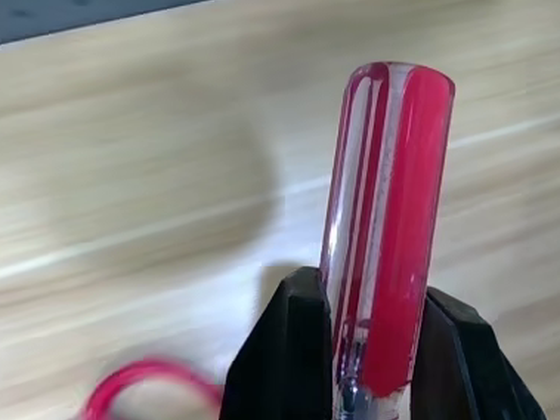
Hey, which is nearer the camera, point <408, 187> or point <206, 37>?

point <408, 187>

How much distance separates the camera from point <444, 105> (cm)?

11.1

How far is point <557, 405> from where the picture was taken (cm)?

22.7

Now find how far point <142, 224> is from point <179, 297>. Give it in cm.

3.6

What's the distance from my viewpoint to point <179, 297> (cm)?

24.2

